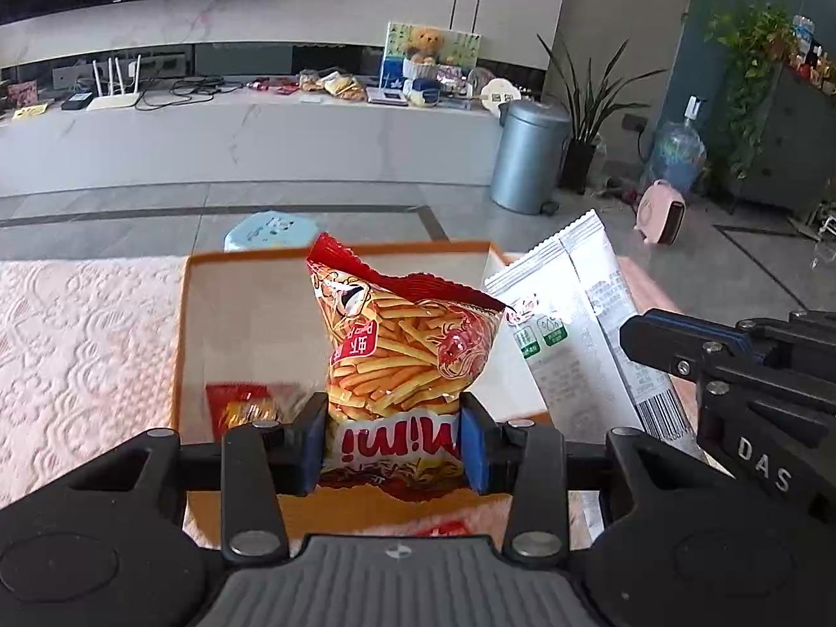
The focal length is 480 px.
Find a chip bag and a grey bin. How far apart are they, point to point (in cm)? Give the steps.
Chip bag: at (411, 341), depth ≈ 14.6 cm
Grey bin: at (536, 128), depth ≈ 161.9 cm
Difference across the image ≈ 77.6 cm
Depth difference = 161.9 - 14.6 = 147.3 cm
Distance = √(difference across the image² + depth difference²) = √(77.6² + 147.3²) = 166.5 cm
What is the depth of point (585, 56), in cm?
195.3
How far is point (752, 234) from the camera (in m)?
2.17
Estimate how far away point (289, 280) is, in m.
0.44
